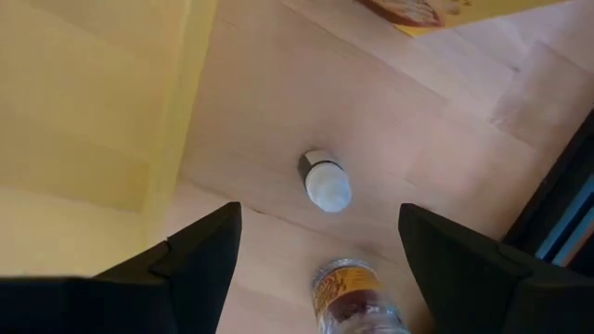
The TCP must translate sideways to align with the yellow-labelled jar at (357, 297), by 19 millimeters right.
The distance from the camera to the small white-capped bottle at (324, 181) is 117 millimeters.
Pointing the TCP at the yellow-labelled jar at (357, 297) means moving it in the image down.
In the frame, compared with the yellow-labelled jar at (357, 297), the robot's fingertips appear higher.
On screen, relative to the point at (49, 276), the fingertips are higher.
